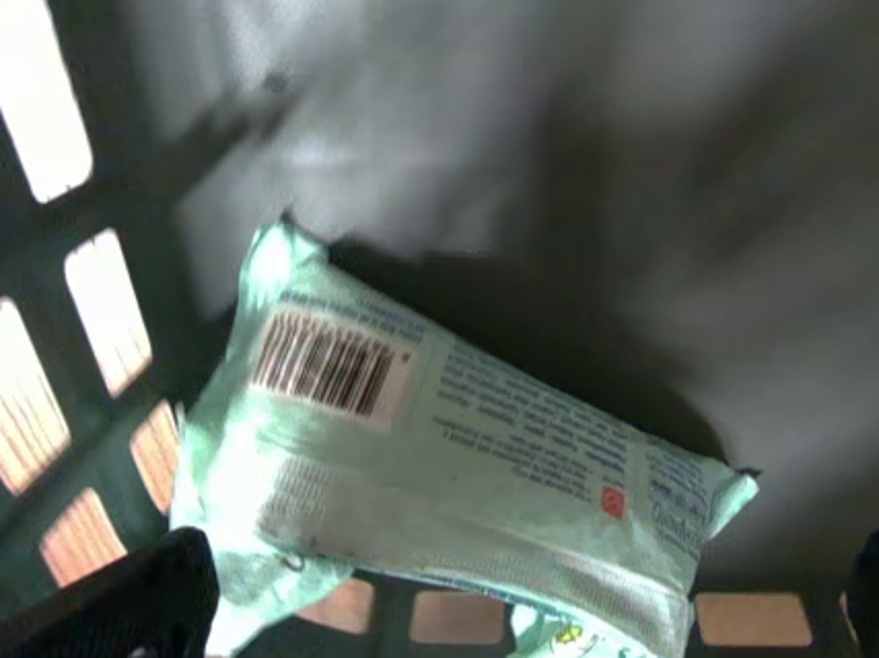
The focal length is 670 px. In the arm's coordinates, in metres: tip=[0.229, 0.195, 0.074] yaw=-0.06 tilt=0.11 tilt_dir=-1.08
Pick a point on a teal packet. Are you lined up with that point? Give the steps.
Teal packet: pixel (388, 457)
Where the gripper would land: (513, 419)
Offset right in the picture ≈ -0.022 m
Offset up in the picture ≈ 0.000 m
Picture right, in the arm's axes = (cos(yaw), sin(yaw)) = (cos(-0.06), sin(-0.06)) = (0.998, -0.060)
Picture up, in the arm's axes = (-sin(yaw), cos(yaw)) = (0.060, 0.998)
Move = offset right × picture right + offset up × picture up = -0.022 × (0.998, -0.060) + 0.000 × (0.060, 0.998) = (-0.022, 0.001) m
New position = tip + move = (0.229, 0.195) + (-0.022, 0.001) = (0.207, 0.196) m
Distance to move = √((-0.022)² + 0.001²) = 0.022 m
Lined up (within 0.02 m)? 0.022 ≥ 0.02, so no
